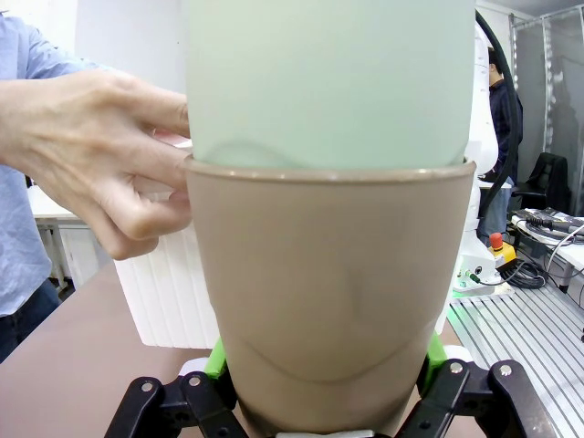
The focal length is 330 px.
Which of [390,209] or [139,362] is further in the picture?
[139,362]

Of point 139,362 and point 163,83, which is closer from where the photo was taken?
point 139,362

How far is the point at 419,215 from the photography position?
0.06 meters

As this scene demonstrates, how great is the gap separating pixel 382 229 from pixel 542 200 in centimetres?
282.5

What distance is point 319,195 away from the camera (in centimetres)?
5.9

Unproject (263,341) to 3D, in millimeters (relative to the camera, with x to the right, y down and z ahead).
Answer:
(-7, 28, 77)

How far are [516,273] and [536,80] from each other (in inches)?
125.66

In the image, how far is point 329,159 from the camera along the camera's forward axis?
0.06 m

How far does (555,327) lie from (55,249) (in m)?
2.85

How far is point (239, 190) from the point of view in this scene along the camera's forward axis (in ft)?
0.21

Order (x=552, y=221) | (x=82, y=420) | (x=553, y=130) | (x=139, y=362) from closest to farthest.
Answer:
1. (x=82, y=420)
2. (x=139, y=362)
3. (x=552, y=221)
4. (x=553, y=130)

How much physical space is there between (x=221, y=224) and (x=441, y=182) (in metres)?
0.05

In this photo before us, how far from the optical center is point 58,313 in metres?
0.42

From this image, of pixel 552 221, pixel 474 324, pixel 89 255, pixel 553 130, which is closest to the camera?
pixel 474 324

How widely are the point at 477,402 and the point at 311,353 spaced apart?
0.06 m

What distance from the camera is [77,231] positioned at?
173.9 centimetres

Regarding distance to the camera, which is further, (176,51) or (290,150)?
(176,51)

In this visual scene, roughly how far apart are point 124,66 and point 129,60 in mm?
86

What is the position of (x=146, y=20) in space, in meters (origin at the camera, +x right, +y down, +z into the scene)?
(-1.181, -1.647, 2.130)

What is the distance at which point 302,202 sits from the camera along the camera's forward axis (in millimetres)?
60

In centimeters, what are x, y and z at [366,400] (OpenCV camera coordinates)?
(2.1, 5.0, 8.3)

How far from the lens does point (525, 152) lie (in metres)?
2.98

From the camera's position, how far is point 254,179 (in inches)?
2.39
